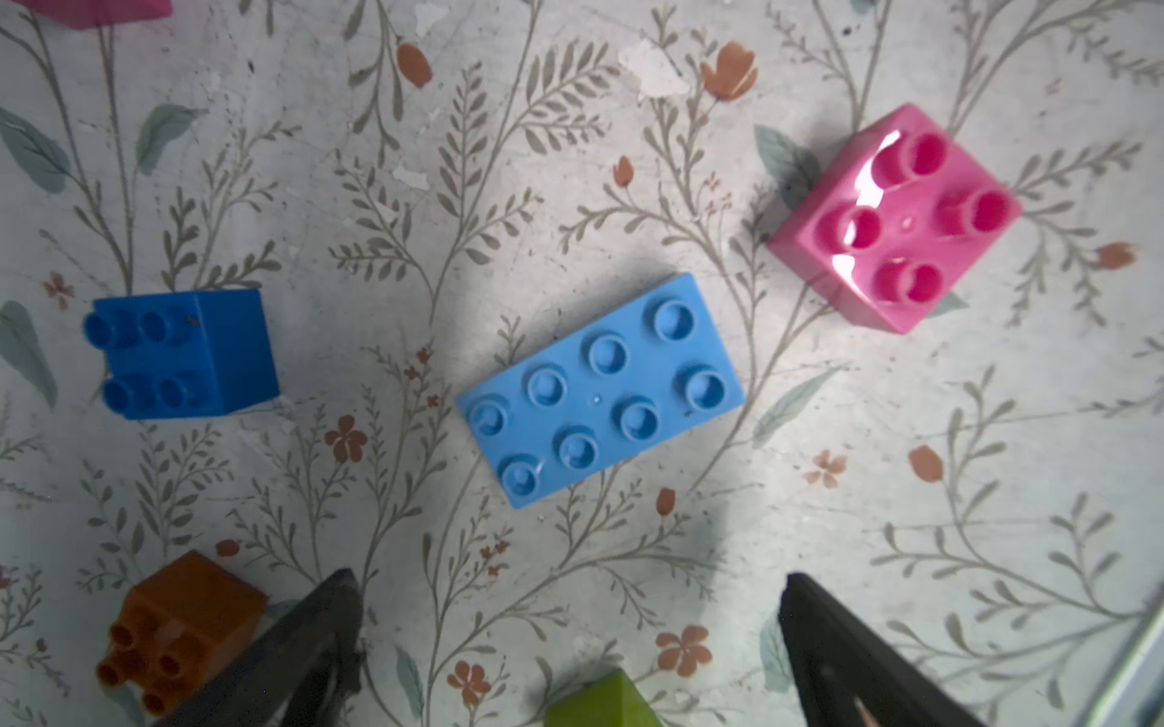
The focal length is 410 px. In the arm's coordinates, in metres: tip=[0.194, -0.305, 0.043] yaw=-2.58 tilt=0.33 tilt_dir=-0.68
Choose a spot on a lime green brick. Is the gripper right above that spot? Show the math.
Lime green brick: at (608, 705)
Going straight down, the gripper lands at: (593, 523)
Error right in the picture ~ 0.005 m
Error up in the picture ~ -0.052 m
Picture right, in the arm's axes = (cos(yaw), sin(yaw)) = (cos(-2.58), sin(-2.58)) = (-0.846, -0.533)
Picture up, in the arm's axes = (-sin(yaw), cos(yaw)) = (0.533, -0.846)
Move = error right * picture right + error up * picture up = 0.005 * (-0.846, -0.533) + (-0.052) * (0.533, -0.846) = (-0.032, 0.041) m
New position = tip + move = (0.194, -0.305) + (-0.032, 0.041) = (0.162, -0.264) m
Length of the move = sqrt((-0.032)**2 + 0.041**2) = 0.052 m
Lined up (within 0.02 m)? 0.052 >= 0.02, so no
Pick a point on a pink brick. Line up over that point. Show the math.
Pink brick: at (907, 210)
Going straight down, the gripper lands at: (593, 523)
Error right in the picture ~ 0.066 m
Error up in the picture ~ 0.080 m
Picture right, in the arm's axes = (cos(yaw), sin(yaw)) = (cos(-2.58), sin(-2.58)) = (-0.846, -0.533)
Picture up, in the arm's axes = (-sin(yaw), cos(yaw)) = (0.533, -0.846)
Move = error right * picture right + error up * picture up = 0.066 * (-0.846, -0.533) + 0.080 * (0.533, -0.846) = (-0.013, -0.103) m
New position = tip + move = (0.194, -0.305) + (-0.013, -0.103) = (0.181, -0.408) m
Length of the move = sqrt((-0.013)**2 + (-0.103)**2) = 0.104 m
Already lined up (within 0.02 m)? 0.104 >= 0.02, so no
